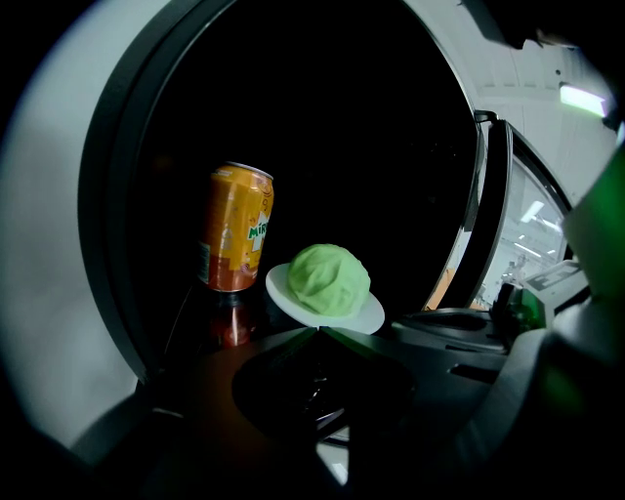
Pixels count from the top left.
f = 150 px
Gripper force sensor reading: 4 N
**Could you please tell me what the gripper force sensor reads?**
4 N.

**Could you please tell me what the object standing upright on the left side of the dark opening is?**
It is an orange drink can.

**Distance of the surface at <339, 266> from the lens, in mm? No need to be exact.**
144 millimetres

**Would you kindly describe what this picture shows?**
A robot's gripper is in front of a dark opening that holds an orange drink can and a green cabbage-like object on a white plate.

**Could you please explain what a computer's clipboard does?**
It temporarily holds copied or cut data so that it can be pasted elsewhere.

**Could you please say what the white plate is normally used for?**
Holding or serving food.

